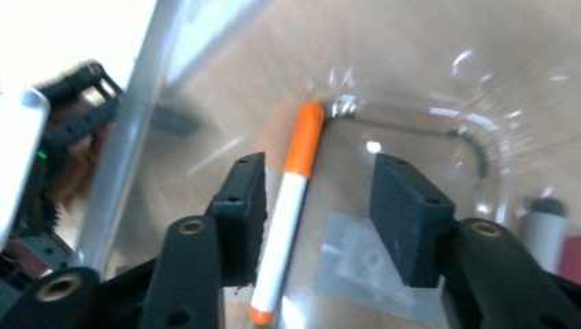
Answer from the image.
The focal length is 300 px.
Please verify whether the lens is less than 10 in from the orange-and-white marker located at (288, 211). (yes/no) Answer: yes
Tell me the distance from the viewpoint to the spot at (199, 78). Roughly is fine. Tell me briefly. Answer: The camera is separated from the spot at (199, 78) by 9 in.
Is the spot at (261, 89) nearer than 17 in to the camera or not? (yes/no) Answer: yes
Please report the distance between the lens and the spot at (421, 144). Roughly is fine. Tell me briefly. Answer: From the viewpoint of this photo, the spot at (421, 144) is 7 in away.
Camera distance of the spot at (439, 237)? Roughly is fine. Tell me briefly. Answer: The range from the camera to the spot at (439, 237) is 3 in.
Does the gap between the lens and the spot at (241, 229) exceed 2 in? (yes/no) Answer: yes
